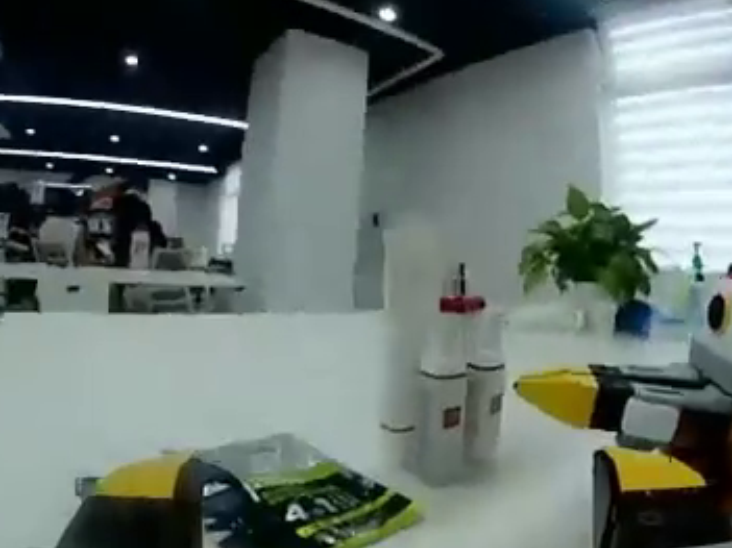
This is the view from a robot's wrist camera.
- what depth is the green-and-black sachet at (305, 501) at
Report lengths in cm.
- 24.5 cm.
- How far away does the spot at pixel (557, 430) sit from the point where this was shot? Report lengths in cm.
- 37.5 cm.
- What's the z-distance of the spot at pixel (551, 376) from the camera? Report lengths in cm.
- 22.6 cm.
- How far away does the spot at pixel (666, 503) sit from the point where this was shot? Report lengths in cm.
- 7.0 cm.
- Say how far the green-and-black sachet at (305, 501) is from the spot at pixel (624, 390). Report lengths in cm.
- 19.6 cm.
